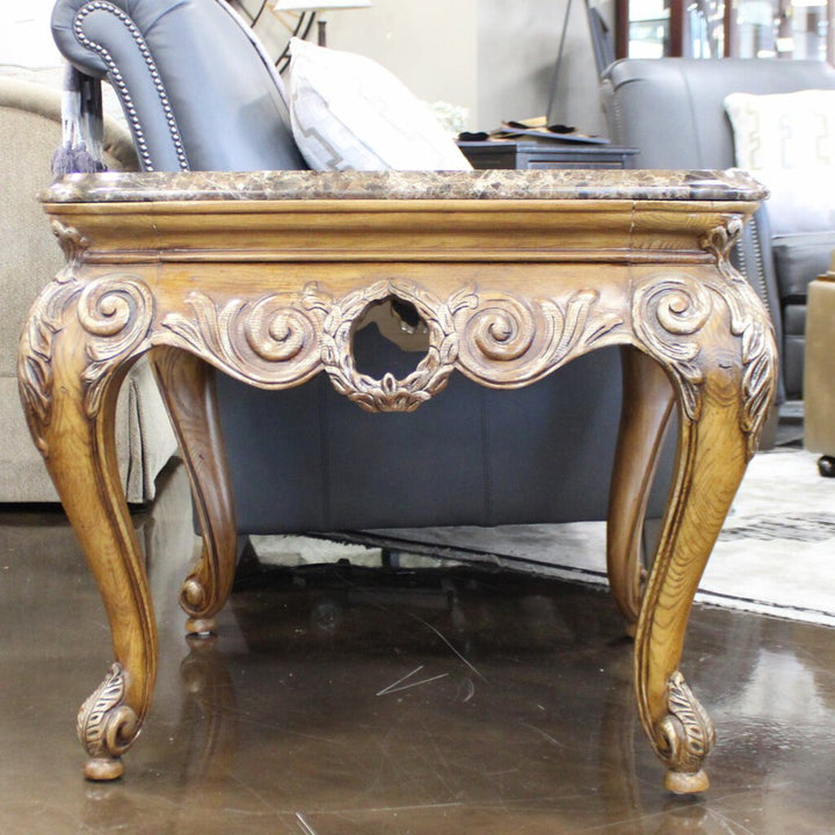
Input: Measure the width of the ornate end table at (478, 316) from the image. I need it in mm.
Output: Roughly 662mm
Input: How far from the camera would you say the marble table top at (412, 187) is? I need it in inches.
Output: Roughly 68.9in
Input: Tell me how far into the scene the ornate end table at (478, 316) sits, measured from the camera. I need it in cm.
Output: Roughly 179.9cm
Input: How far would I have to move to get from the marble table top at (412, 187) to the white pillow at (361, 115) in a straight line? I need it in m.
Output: Roughly 0.326m
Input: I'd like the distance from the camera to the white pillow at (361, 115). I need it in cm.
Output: Roughly 204.8cm
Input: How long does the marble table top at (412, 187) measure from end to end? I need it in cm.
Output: Roughly 69.8cm
